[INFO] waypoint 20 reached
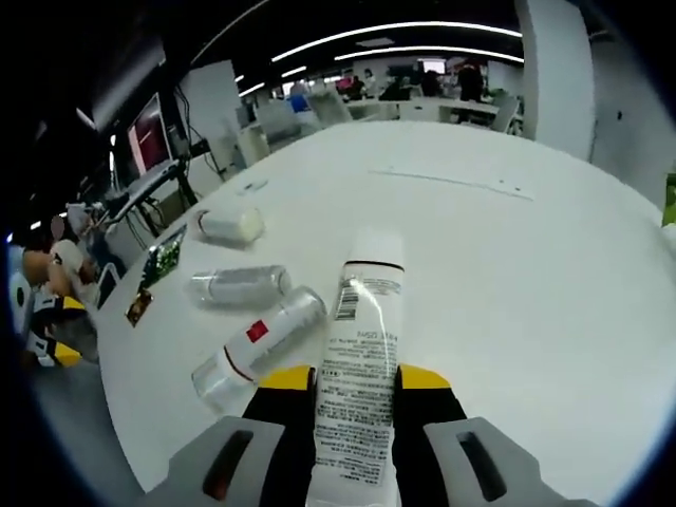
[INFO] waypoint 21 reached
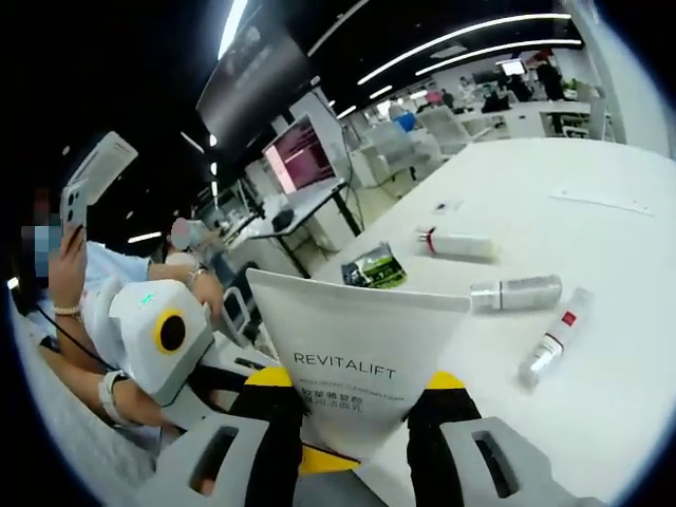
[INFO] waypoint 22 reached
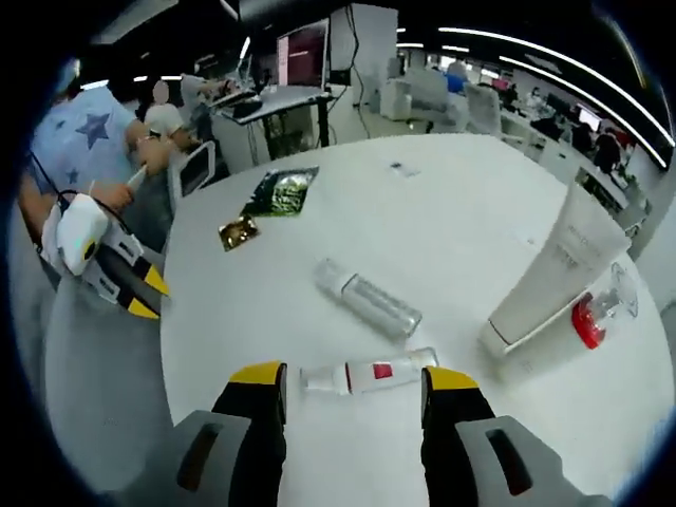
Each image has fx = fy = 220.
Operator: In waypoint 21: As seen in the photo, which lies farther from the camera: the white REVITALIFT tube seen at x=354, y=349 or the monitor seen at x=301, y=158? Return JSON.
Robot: {"answer": "monitor"}
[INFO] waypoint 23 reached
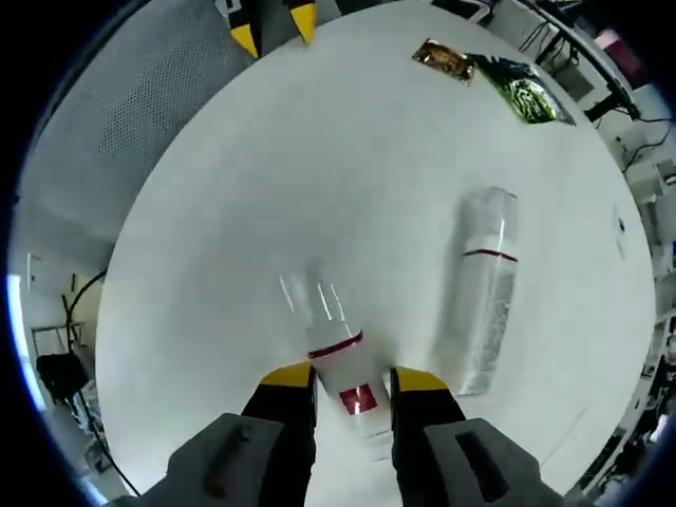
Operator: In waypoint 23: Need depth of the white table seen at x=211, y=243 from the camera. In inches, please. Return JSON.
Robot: {"answer_in": 4.9}
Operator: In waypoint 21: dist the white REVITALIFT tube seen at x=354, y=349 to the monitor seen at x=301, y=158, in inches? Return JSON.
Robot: {"answer_in": 28.9}
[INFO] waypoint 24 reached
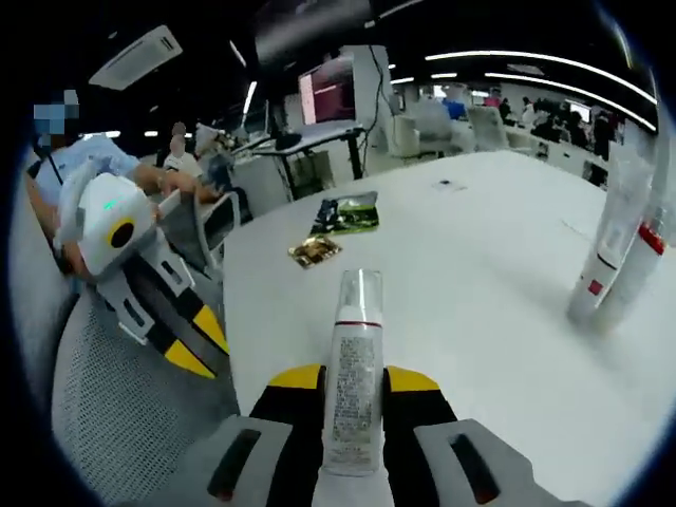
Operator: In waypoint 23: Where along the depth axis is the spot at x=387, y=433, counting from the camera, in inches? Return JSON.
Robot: {"answer_in": 4.7}
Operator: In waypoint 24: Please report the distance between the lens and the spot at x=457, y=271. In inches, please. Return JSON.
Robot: {"answer_in": 9.6}
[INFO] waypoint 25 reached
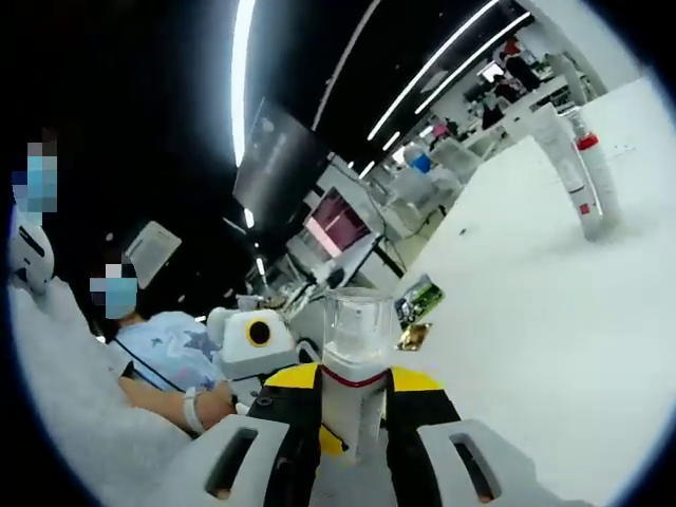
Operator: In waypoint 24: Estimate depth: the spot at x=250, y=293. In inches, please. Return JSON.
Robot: {"answer_in": 10.9}
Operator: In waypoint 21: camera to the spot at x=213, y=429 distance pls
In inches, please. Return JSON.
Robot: {"answer_in": 1.7}
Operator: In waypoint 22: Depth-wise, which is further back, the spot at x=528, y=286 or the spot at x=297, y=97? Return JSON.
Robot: {"answer": "spot at x=297, y=97"}
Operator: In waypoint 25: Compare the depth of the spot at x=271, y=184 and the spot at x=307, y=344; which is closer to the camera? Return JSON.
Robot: {"answer": "spot at x=271, y=184"}
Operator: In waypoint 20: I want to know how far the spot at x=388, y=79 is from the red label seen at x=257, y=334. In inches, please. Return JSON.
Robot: {"answer_in": 203.6}
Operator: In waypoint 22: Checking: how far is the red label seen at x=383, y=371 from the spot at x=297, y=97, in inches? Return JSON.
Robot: {"answer_in": 25.3}
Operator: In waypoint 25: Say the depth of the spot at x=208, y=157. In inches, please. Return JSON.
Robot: {"answer_in": 80.3}
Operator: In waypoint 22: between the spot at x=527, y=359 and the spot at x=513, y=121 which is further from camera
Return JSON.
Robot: {"answer": "spot at x=513, y=121"}
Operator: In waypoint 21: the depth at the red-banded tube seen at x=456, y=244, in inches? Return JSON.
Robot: {"answer_in": 12.9}
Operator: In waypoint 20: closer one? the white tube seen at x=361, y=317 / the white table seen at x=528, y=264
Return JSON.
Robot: {"answer": "white tube"}
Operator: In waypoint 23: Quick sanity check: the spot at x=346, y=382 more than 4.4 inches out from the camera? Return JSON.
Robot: {"answer": false}
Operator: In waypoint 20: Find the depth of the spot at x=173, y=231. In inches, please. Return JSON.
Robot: {"answer_in": 15.2}
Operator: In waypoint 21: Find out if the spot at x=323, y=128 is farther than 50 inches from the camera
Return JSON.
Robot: {"answer": false}
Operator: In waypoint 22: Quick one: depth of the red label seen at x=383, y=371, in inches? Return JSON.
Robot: {"answer_in": 6.7}
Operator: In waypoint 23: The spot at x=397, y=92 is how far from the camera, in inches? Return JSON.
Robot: {"answer_in": 5.3}
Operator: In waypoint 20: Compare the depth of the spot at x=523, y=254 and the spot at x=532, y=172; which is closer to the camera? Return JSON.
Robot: {"answer": "spot at x=523, y=254"}
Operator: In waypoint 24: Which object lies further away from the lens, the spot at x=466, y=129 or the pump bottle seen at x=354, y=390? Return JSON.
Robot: {"answer": "spot at x=466, y=129"}
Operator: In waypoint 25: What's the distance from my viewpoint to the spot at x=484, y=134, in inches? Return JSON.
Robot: {"answer_in": 70.3}
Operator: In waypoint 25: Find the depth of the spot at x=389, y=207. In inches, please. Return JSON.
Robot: {"answer_in": 138.9}
